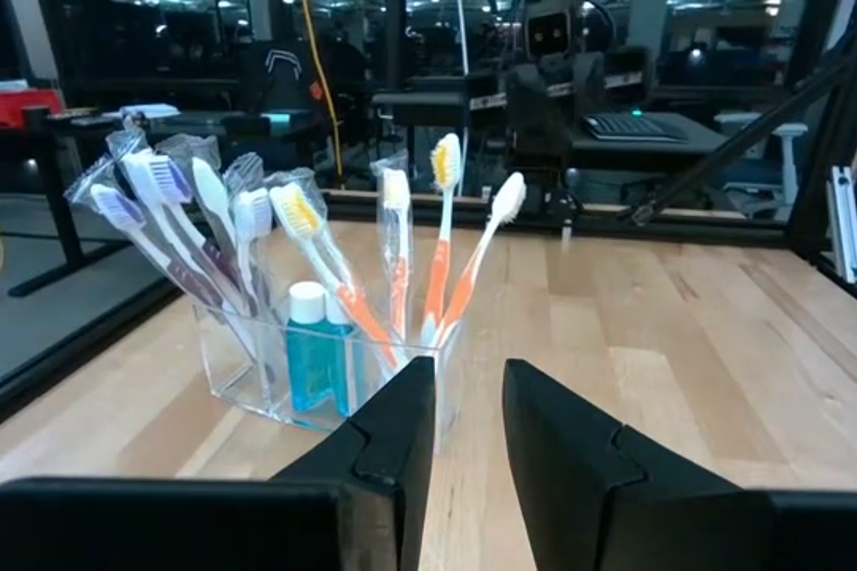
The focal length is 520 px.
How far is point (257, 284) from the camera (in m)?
0.331
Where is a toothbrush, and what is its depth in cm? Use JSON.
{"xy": [448, 168], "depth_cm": 31.0}
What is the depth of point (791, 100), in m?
0.628
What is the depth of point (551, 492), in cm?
7.6
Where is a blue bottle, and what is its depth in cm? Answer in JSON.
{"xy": [310, 348], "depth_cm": 33.4}
